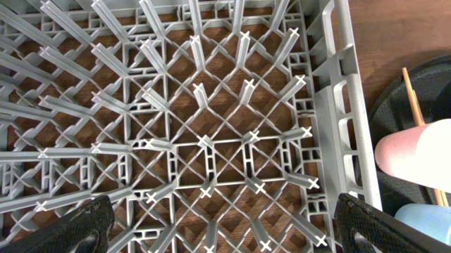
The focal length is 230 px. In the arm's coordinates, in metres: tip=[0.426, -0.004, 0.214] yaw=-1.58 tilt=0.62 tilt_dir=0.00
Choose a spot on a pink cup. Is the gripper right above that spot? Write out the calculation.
Pink cup: at (416, 152)
Going straight down, the gripper lands at: (226, 177)
Error right in the picture ~ 0.198 m
Error up in the picture ~ 0.033 m
Picture right, in the arm's axes = (cos(yaw), sin(yaw)) = (cos(-1.58), sin(-1.58)) = (-0.009, -1.000)
Picture up, in the arm's axes = (-sin(yaw), cos(yaw)) = (1.000, -0.009)
Move = error right * picture right + error up * picture up = 0.198 * (-0.009, -1.000) + 0.033 * (1.000, -0.009) = (0.031, -0.198) m
New position = tip + move = (0.426, -0.004) + (0.031, -0.198) = (0.457, -0.202) m
Length of the move = sqrt(0.031**2 + (-0.198)**2) = 0.200 m
Lined up (within 0.02 m)? 0.200 >= 0.02, so no
